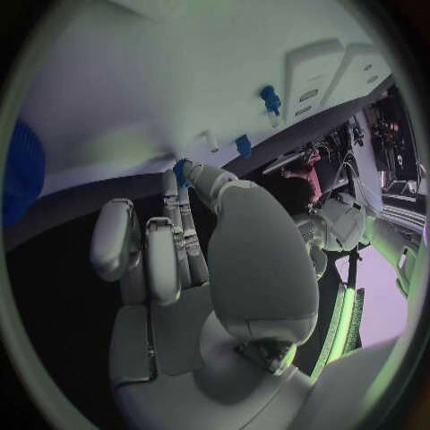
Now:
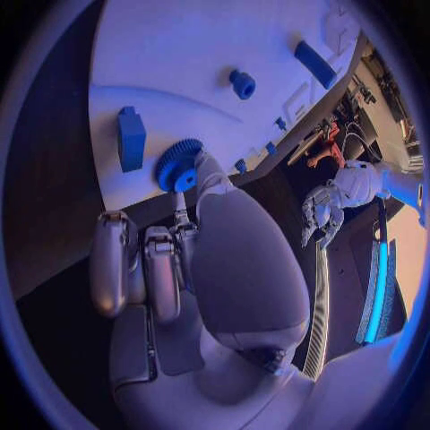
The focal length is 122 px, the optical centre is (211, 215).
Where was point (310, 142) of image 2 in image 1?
[288, 160]
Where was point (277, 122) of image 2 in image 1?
[264, 93]
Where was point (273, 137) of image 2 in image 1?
[251, 128]
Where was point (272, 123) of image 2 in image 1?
[254, 90]
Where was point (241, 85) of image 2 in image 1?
moved
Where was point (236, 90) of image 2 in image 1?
moved
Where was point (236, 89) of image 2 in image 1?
moved
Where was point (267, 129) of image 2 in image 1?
[241, 100]
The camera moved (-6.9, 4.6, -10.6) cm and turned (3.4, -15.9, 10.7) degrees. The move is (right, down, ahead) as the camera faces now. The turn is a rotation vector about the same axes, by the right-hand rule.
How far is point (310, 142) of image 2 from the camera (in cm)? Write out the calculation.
Match in image 1: (288, 160)
Lens distortion: too large to triangulate
Depth by eye ≈ 106.0 cm
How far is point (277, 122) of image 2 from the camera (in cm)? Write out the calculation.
Match in image 1: (264, 93)
Lens distortion: too large to triangulate
Depth by eye ≈ 18.2 cm
